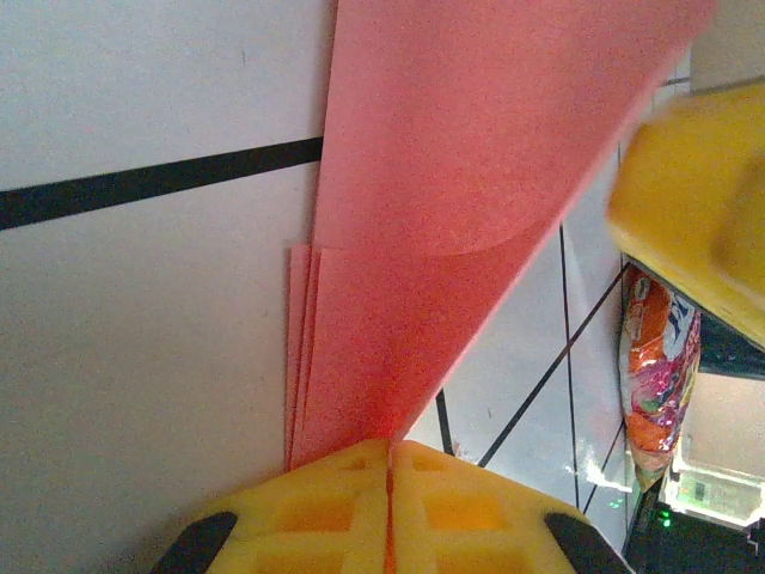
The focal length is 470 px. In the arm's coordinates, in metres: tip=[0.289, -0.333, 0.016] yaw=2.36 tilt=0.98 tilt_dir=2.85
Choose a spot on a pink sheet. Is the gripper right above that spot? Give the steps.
Pink sheet: at (473, 113)
Spot straight below the gripper: (354, 451)
Offset right in the image ≈ 0.014 m
Offset up in the image ≈ 0.069 m
Image right, in the arm's axes = (cos(yaw), sin(yaw)) = (cos(2.36), sin(2.36)) = (-0.710, 0.704)
Image up, in the arm's axes = (-sin(yaw), cos(yaw)) = (-0.704, -0.710)
Move = offset right * image right + offset up * image up = 0.014 * (-0.710, 0.704) + 0.069 * (-0.704, -0.710) = (-0.059, -0.039) m
Target = tip + move = (0.289, -0.333) + (-0.059, -0.039) = (0.230, -0.372) m
Length of the move = sqrt((-0.059)^2 + (-0.039)^2) = 0.071 m
Lined up (within 0.02 m)? 0.071 >= 0.02, so no
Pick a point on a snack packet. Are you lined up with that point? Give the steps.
Snack packet: at (660, 347)
Spot straight below the gripper: (354, 451)
Offset right in the image ≈ 0.218 m
Offset up in the image ≈ -0.007 m (as if seen from straight overhead; perspective puts the point's pixel above the landing spot)
Image right, in the arm's axes = (cos(yaw), sin(yaw)) = (cos(2.36), sin(2.36)) = (-0.710, 0.704)
Image up, in the arm's axes = (-sin(yaw), cos(yaw)) = (-0.704, -0.710)
Move = offset right * image right + offset up * image up = 0.218 * (-0.710, 0.704) + (-0.007) * (-0.704, -0.710) = (-0.150, 0.158) m
Target = tip + move = (0.289, -0.333) + (-0.150, 0.158) = (0.139, -0.175) m
Length of the move = sqrt((-0.150)^2 + 0.158^2) = 0.218 m
Lined up (within 0.02 m)? 0.218 >= 0.02, so no
